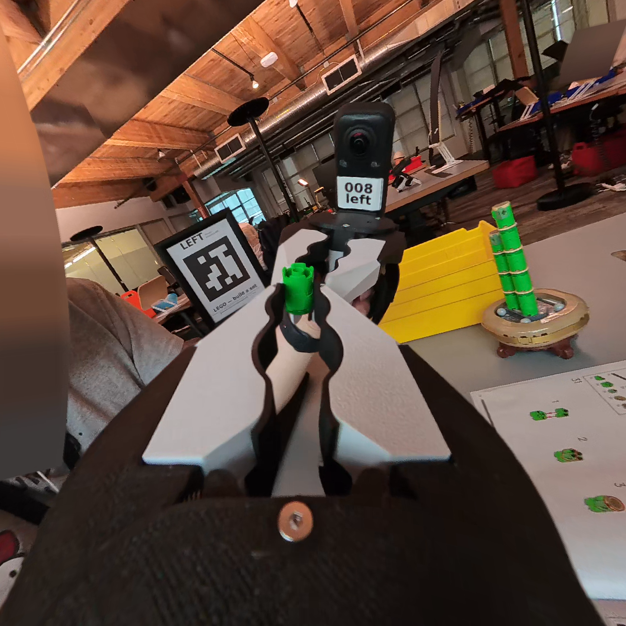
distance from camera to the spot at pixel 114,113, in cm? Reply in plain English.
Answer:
Seen from the camera, the spot at pixel 114,113 lies at a depth of 282 cm.
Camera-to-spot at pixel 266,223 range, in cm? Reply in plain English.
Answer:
In this image, the depth of the spot at pixel 266,223 is roughly 389 cm.
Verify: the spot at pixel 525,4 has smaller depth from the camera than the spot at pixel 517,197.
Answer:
Yes.
